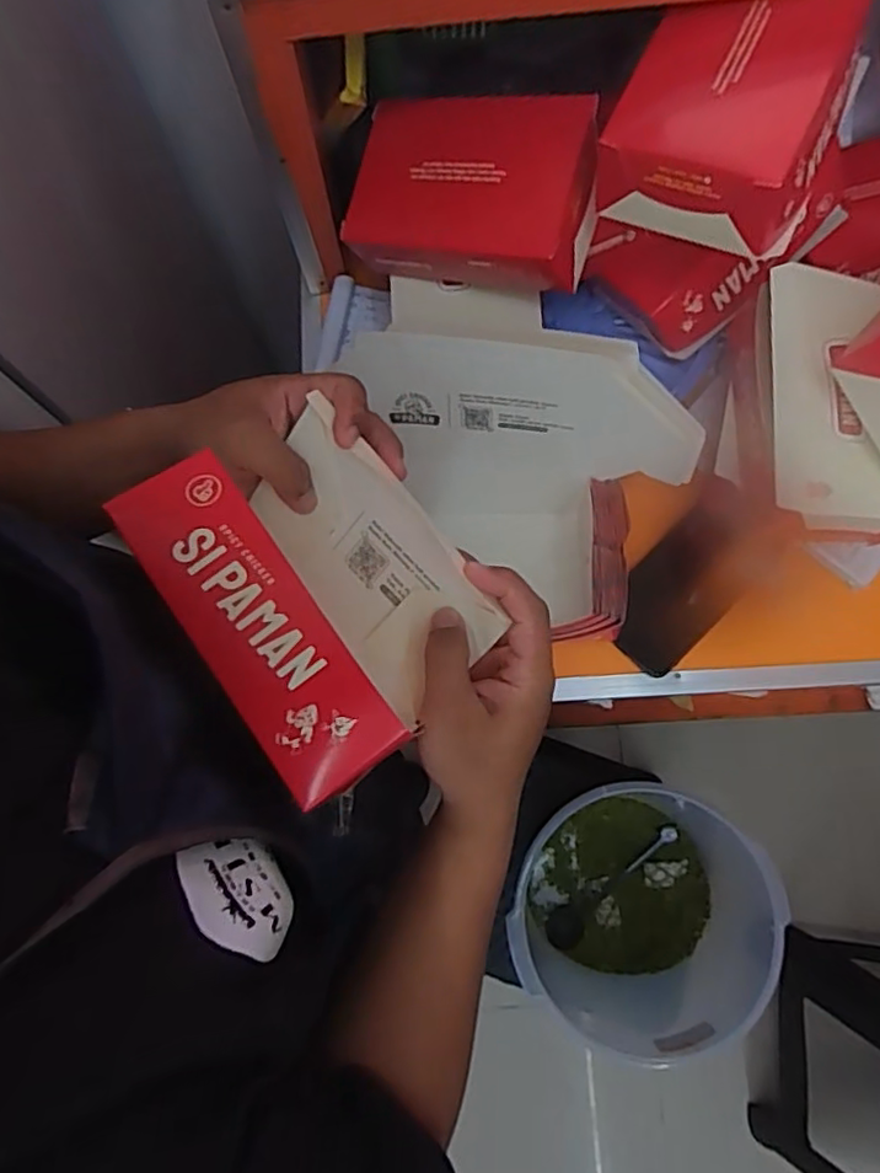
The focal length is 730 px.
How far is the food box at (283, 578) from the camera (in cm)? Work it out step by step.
Edges: (200, 452), (395, 751)
Real span ~ 19.2 cm
Span in pixels = sqrt((395 - 200)**2 + (751 - 452)**2) = 357 px
Depth = focal length * real span / span in pixels = 730 * 19.2 / 357 = 39.3 cm
